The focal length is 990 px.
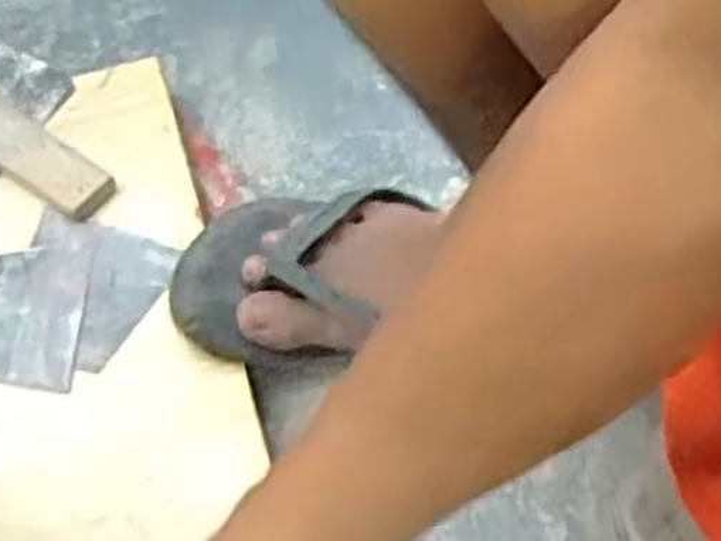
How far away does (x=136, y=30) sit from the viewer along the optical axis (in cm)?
79.7

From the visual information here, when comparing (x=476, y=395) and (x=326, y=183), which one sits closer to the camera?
(x=476, y=395)

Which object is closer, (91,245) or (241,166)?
(91,245)

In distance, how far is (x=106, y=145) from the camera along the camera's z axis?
675mm

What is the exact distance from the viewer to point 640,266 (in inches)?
11.01

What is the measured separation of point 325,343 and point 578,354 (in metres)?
0.31

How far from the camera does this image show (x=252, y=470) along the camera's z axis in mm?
570

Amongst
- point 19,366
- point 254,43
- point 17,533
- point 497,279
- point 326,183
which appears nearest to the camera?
point 497,279

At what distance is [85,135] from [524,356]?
0.47m

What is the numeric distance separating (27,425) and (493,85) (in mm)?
344

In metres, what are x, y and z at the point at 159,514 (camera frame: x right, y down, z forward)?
(-0.112, 0.137, 0.553)

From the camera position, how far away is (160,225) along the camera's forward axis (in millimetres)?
643

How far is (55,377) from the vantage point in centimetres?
59.4

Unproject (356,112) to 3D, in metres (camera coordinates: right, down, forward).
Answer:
(-0.003, -0.117, 0.739)

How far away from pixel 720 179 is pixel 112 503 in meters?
0.41

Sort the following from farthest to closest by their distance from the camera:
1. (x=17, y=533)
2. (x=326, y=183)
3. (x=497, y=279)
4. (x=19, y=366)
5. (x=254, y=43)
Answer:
(x=254, y=43)
(x=326, y=183)
(x=19, y=366)
(x=17, y=533)
(x=497, y=279)

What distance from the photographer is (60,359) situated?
1.968ft

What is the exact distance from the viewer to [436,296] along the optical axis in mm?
305

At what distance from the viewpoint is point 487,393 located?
30.0 centimetres

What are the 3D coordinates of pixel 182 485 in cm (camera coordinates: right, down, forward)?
(-10.1, 12.2, 56.3)

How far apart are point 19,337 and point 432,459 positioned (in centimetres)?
37.9

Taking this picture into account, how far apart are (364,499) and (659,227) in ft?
0.41

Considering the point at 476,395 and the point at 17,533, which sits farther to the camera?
the point at 17,533
